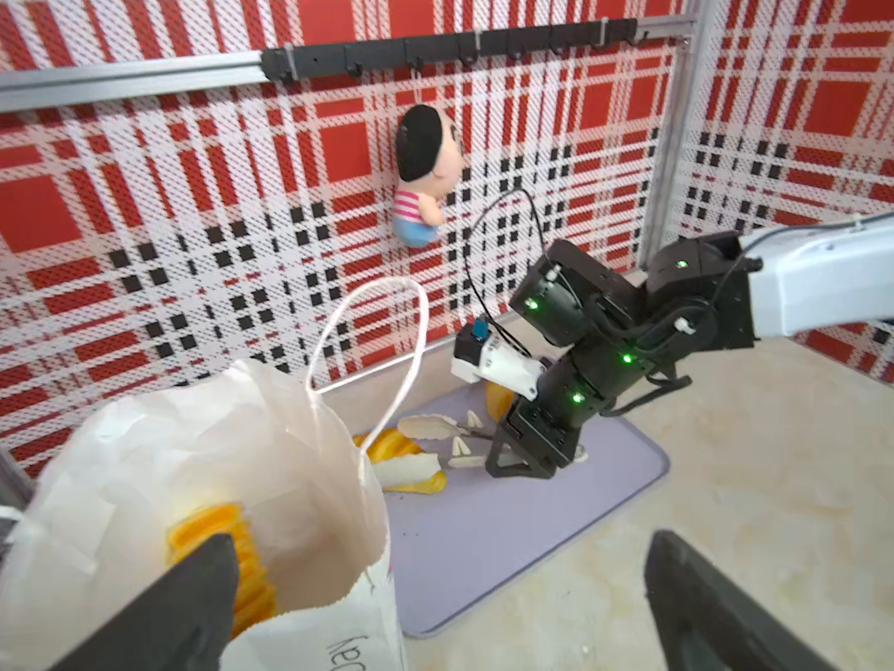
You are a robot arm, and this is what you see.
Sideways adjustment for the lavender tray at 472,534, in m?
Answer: 0.038 metres right
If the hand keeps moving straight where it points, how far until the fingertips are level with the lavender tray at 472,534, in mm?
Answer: 260 millimetres
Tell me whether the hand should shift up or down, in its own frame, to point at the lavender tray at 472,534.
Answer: down
